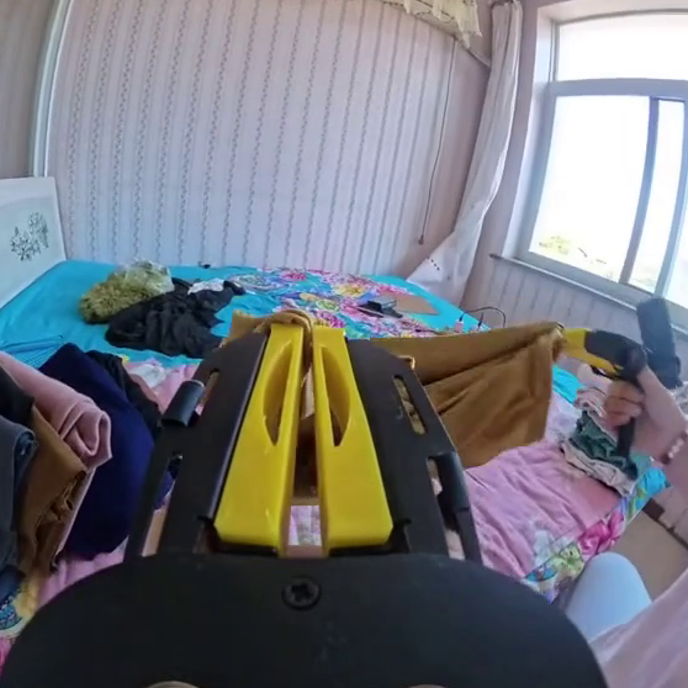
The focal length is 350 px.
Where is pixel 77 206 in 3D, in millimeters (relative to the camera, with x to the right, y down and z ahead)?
(-1628, -827, 1617)

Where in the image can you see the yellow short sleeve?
(483, 382)

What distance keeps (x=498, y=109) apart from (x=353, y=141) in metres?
1.245

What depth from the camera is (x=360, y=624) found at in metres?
0.045

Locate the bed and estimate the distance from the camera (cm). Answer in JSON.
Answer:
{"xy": [570, 506], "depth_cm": 75.2}

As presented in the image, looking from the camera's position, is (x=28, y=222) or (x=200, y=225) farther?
(x=200, y=225)

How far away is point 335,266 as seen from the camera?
2.554 meters

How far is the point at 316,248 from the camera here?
242.4 centimetres

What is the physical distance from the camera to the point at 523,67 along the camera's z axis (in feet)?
6.704

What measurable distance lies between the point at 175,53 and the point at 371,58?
132.6 centimetres

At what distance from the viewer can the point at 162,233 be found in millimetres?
1938

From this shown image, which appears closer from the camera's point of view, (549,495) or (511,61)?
(549,495)

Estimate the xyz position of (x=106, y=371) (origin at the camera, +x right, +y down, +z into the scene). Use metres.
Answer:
(-0.446, 0.059, 0.560)

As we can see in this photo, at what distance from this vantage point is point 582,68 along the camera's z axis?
1.824 m

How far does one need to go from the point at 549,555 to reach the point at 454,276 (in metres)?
2.374

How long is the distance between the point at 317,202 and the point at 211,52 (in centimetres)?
123.3

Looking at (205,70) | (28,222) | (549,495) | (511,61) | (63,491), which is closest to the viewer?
(63,491)

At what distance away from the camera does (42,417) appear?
349 millimetres

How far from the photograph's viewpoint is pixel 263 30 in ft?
5.160
